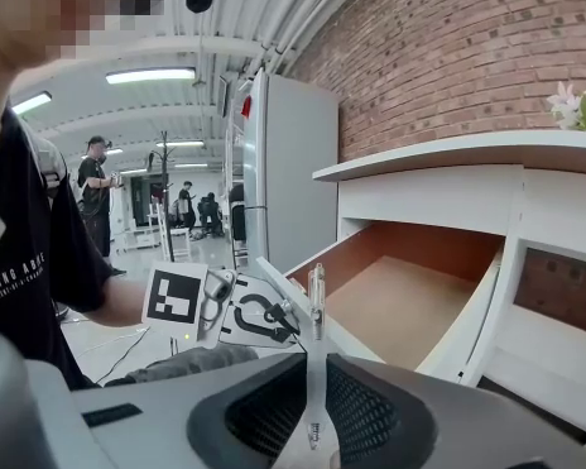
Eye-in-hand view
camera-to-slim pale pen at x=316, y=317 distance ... 111 mm.
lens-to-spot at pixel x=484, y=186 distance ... 158 mm.
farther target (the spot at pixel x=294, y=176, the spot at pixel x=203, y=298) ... The spot at pixel x=294, y=176.
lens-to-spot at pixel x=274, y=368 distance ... 81 mm.
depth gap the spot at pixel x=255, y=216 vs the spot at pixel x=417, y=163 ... 999 mm.
